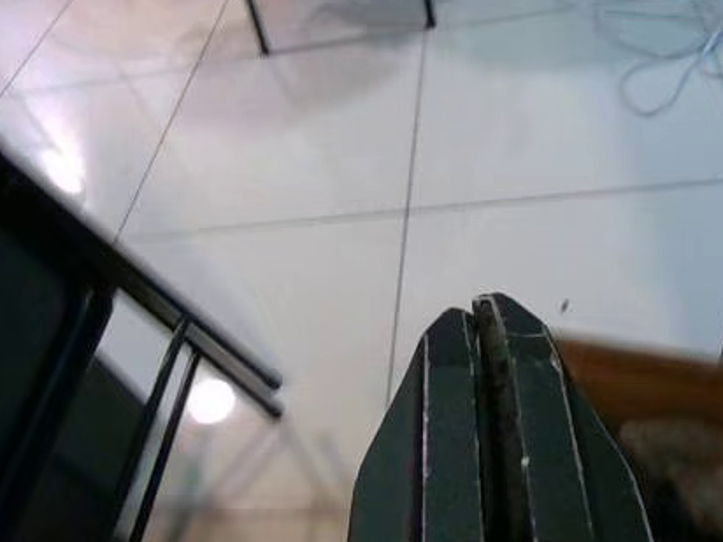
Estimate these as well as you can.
Input: Camera-to-spot at pixel x=378, y=339 range? Answer in a sentence.
Output: It's roughly 1.014 m from the lens.
Input: Could you estimate how far the spot at pixel x=667, y=500 is from the camera? Answer in a sentence.
Output: I'd estimate 0.568 m.
Input: The spot at pixel x=667, y=500 is how far from the spot at pixel x=188, y=309? Tell me briefly.
Output: Just about 0.515 m.
Input: I'm trying to tell which is farther from the camera, the spot at pixel x=658, y=72 or the spot at pixel x=188, y=309. Answer in a sentence.
Output: The spot at pixel x=658, y=72 sits farther back.
Input: Along the viewing direction, how far away is the spot at pixel x=18, y=197? Tell me briefly.
Output: About 0.652 m from the camera.
Input: What is the depth value of the spot at pixel x=288, y=474? Tell me briefly.
Output: About 0.917 m from the camera.
Input: Give the 3D distance separating the spot at pixel x=658, y=72 and the spot at pixel x=18, y=197. Tell me briefly.
Output: ~1.047 m
